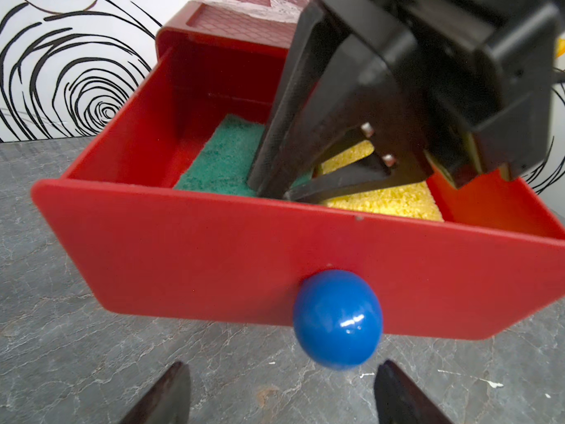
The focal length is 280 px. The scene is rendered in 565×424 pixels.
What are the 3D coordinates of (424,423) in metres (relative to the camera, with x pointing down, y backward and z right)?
(0.047, -0.065, 0.034)

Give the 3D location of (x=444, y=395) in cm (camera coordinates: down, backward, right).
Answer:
(16.4, -26.2, 15.5)

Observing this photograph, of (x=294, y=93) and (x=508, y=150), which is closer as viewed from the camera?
(x=508, y=150)

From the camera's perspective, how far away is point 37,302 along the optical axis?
10.14 inches

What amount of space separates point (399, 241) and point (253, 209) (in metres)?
0.05

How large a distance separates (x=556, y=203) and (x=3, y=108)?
1.00 m

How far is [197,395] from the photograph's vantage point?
228mm

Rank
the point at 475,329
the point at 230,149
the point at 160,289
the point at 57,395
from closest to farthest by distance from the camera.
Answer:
1. the point at 160,289
2. the point at 475,329
3. the point at 230,149
4. the point at 57,395

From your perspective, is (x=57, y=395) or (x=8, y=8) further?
(x=8, y=8)

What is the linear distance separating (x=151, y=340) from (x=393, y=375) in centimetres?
23.7

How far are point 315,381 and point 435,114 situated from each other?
23.6 cm

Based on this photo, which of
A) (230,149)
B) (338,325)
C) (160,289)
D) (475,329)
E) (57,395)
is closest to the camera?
(338,325)

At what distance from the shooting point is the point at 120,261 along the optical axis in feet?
0.31

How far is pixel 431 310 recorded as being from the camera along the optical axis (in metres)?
0.12

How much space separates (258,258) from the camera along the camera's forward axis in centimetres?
9.4

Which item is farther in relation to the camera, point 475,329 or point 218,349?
point 218,349

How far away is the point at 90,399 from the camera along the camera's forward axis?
215mm

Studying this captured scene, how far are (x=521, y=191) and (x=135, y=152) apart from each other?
17.7cm

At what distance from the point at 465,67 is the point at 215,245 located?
0.09 metres

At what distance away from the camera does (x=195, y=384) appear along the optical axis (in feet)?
0.77

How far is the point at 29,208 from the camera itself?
32.9 cm

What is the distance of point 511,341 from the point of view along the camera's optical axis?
31.5 cm

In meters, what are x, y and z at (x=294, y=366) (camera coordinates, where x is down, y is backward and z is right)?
(0.135, -0.258, 0.011)
